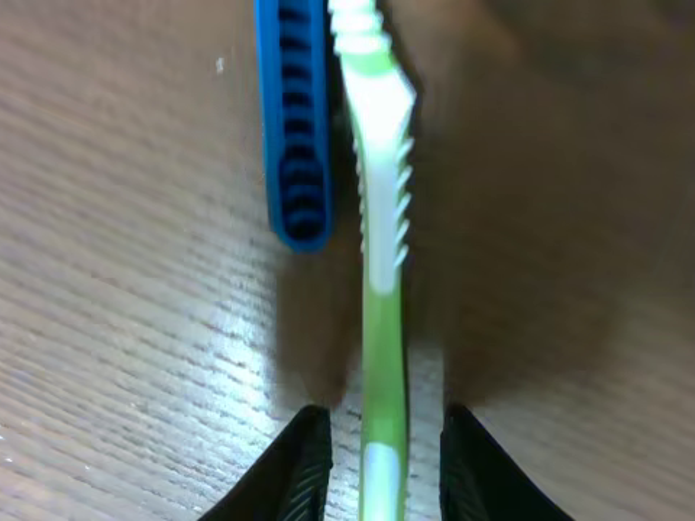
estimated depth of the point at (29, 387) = 11 cm.
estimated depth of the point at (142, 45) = 9 cm.
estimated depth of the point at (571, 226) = 9 cm.
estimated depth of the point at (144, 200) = 10 cm.
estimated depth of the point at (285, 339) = 10 cm.
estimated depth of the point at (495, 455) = 7 cm.
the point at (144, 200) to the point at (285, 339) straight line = 4 cm.
